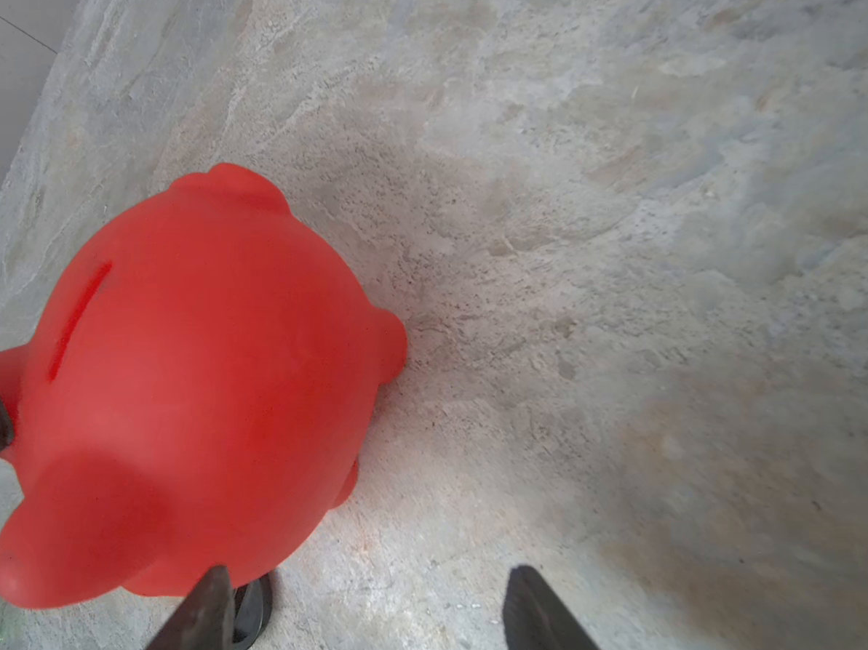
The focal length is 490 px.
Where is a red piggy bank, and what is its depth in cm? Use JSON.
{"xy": [188, 386], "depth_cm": 11.0}
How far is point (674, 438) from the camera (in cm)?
14.1
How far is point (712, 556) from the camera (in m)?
0.131
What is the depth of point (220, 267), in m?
0.117
